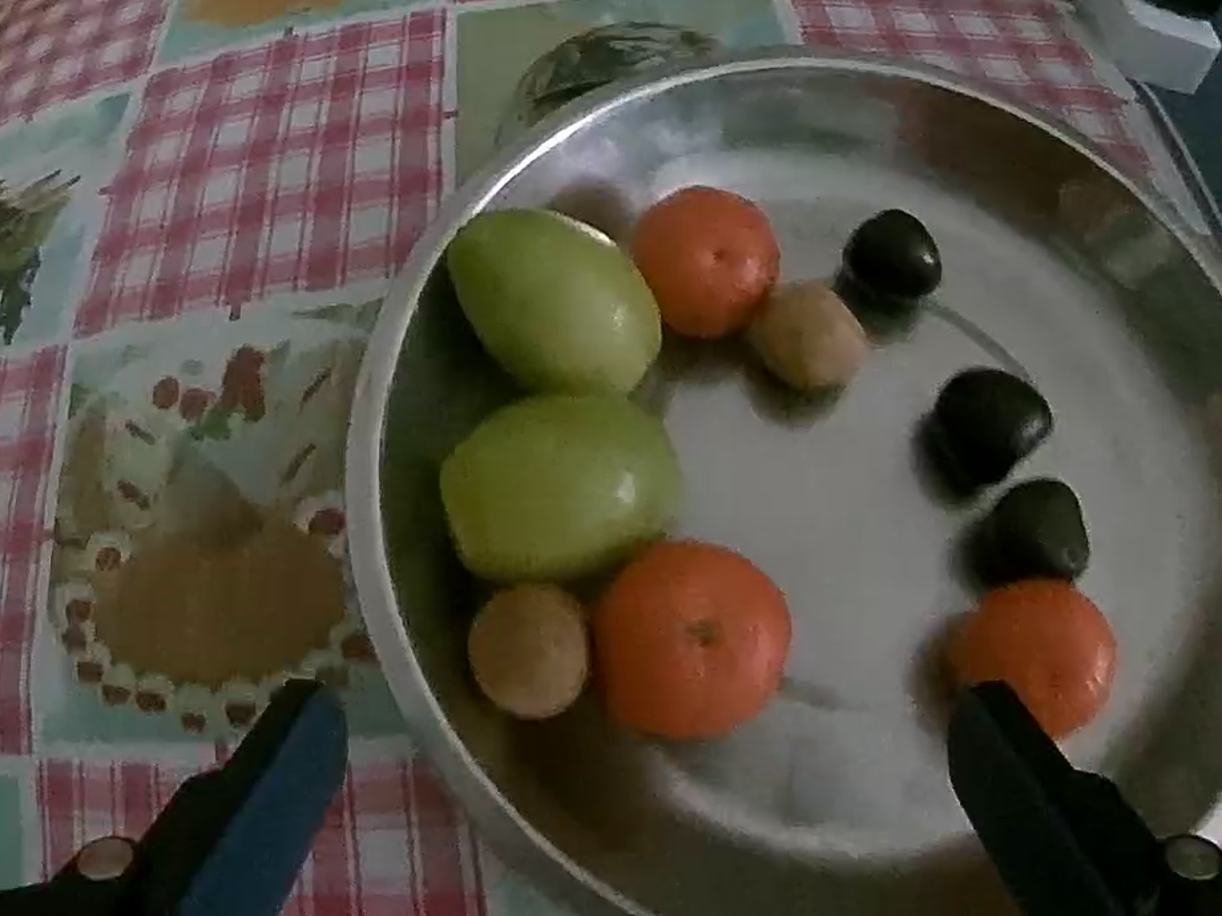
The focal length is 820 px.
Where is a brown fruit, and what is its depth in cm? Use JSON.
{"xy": [529, 648], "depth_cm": 14.6}
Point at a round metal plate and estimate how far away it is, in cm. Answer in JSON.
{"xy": [803, 852], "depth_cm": 15.6}
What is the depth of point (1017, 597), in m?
0.16
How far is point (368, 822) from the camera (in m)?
0.16
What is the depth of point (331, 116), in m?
0.23
